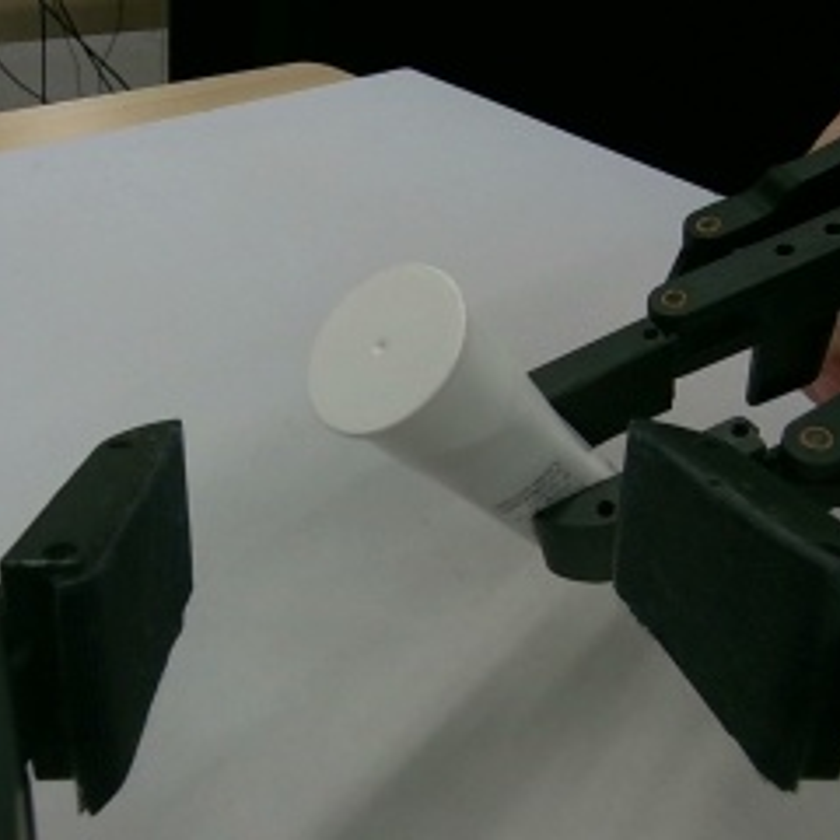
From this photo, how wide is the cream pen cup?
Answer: ~2.2 cm
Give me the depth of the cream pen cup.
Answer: ~9.8 cm
